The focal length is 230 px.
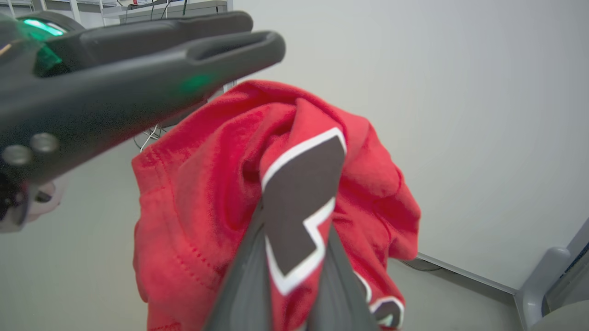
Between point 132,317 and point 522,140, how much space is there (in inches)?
38.61

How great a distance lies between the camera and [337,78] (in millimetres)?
607

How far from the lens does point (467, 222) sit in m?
0.56

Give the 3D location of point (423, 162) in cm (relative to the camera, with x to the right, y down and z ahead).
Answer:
(33.3, -0.4, 56.7)

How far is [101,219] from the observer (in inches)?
33.30

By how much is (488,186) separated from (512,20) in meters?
0.34

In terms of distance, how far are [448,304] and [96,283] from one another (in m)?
0.99

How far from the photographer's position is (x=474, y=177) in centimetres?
51.7

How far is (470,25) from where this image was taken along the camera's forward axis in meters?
0.42

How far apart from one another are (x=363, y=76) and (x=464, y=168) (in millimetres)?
330

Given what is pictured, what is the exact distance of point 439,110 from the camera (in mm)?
508

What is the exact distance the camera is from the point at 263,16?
0.66m

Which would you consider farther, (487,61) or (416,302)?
(416,302)

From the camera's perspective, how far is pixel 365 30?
1.735ft

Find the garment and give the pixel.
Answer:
(193, 193)

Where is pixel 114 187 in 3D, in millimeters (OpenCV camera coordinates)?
(-828, 112, 1035)

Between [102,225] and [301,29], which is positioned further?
[102,225]

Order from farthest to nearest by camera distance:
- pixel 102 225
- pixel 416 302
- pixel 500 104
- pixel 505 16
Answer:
pixel 102 225 → pixel 416 302 → pixel 500 104 → pixel 505 16
